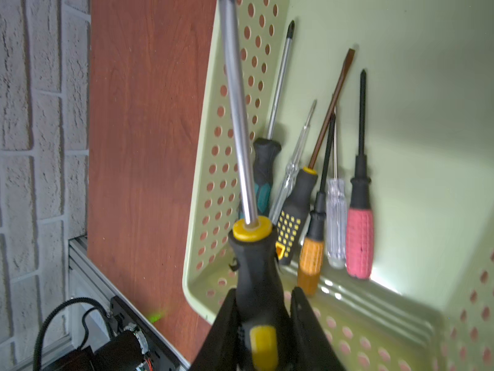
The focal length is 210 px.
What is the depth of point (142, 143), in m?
0.326
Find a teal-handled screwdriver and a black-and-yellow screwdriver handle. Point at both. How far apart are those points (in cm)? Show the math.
Teal-handled screwdriver: pixel (267, 147), depth: about 19.9 cm
Black-and-yellow screwdriver handle: pixel (267, 330), depth: about 7.2 cm
Difference across the image: about 7.9 cm
Depth difference = 19.9 - 7.2 = 12.7 cm
Straight-line distance = sqrt(difference across the image^2 + depth difference^2) = sqrt(7.9^2 + 12.7^2) = 15.0 cm
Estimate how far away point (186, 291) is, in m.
0.191
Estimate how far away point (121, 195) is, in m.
0.372
